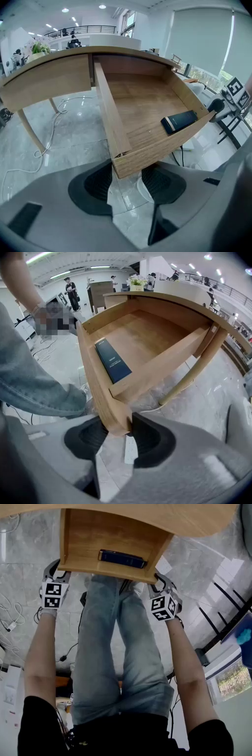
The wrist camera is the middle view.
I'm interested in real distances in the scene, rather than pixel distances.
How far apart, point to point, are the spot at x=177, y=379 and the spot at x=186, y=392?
11.8 cm
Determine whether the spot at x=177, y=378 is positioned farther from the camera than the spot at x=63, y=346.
no
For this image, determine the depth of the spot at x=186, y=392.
47.4 cm
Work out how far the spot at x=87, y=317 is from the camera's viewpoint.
141.2 cm
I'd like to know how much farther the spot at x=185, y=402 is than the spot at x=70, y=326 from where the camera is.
23.1 cm
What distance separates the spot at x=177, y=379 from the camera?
51.9 cm
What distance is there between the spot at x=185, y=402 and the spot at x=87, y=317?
237.5 cm
